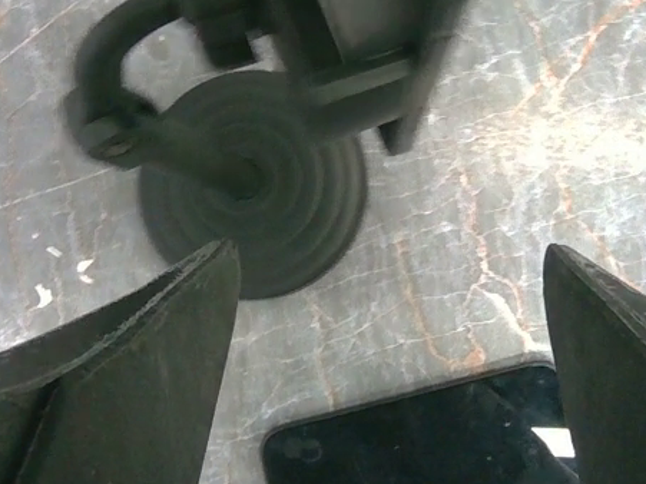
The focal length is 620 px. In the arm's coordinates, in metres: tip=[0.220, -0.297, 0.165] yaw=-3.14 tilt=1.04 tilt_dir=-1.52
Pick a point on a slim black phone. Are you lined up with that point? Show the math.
Slim black phone: pixel (449, 456)
Going straight down, the gripper lands at: (420, 272)
Offset right in the picture ≈ 0.012 m
Offset up in the picture ≈ -0.084 m
Picture right, in the arm's axes = (cos(yaw), sin(yaw)) = (cos(-3.14), sin(-3.14)) = (-1.000, -0.002)
Picture up, in the arm's axes = (-sin(yaw), cos(yaw)) = (0.002, -1.000)
Move = offset right × picture right + offset up × picture up = 0.012 × (-1.000, -0.002) + (-0.084) × (0.002, -1.000) = (-0.012, 0.084) m
New position = tip + move = (0.220, -0.297) + (-0.012, 0.084) = (0.208, -0.213) m
Distance to move = √((-0.012)² + 0.084²) = 0.085 m
Lined up (within 0.02 m)? 0.085 ≥ 0.02, so no
